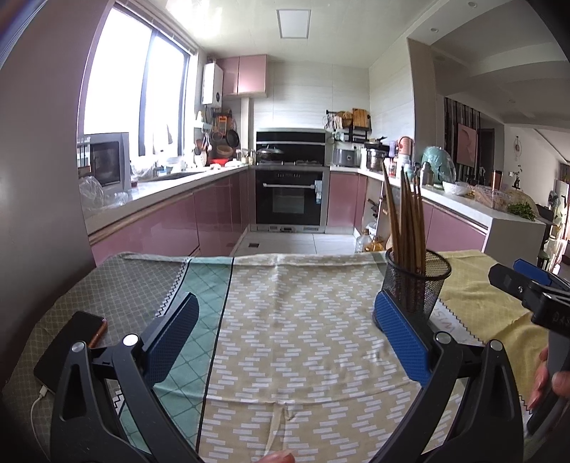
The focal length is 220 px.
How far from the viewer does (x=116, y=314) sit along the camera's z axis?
0.753 feet

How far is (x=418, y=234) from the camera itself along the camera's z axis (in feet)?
0.84

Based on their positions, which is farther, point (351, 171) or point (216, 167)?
point (351, 171)

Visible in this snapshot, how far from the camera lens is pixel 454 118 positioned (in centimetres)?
241.9

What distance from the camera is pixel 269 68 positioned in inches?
93.36

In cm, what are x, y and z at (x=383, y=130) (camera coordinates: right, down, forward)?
(112.2, -115.4, 217.2)

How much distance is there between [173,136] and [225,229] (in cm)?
120.0

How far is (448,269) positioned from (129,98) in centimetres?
189.6

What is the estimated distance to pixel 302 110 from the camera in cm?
257.7

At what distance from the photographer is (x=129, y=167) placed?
27.31 inches

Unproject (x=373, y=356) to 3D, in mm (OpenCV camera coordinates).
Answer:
(100, 144, 207)

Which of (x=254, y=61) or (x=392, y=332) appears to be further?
(x=254, y=61)

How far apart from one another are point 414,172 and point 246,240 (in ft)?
5.73

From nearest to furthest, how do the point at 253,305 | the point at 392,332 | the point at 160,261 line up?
the point at 392,332, the point at 253,305, the point at 160,261

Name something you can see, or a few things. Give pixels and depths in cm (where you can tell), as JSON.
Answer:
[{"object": "dark phone", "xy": [71, 342]}, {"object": "chopsticks", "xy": [406, 221], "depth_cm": 26.7}]

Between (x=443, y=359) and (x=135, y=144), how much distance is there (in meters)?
1.88

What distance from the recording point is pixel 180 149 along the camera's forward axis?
6.793 ft

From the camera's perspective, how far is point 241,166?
2032mm
